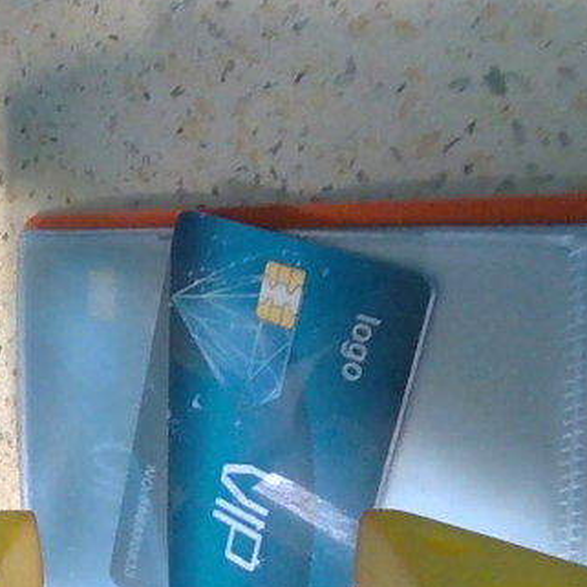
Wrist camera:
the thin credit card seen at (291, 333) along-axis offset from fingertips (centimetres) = 4.5
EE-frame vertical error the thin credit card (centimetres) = 0.6 up
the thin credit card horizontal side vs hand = right
